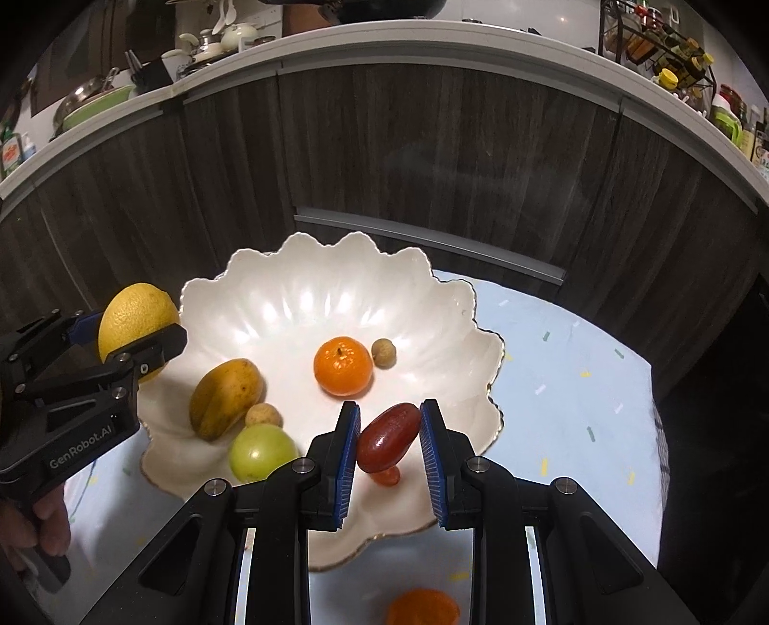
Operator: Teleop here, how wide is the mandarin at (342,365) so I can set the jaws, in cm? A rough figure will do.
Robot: 5
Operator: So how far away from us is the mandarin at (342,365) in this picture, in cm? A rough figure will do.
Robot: 22
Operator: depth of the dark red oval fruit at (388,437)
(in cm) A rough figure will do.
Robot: 10
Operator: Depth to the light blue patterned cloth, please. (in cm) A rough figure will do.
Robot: 24
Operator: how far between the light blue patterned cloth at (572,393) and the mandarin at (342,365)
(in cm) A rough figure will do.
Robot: 22
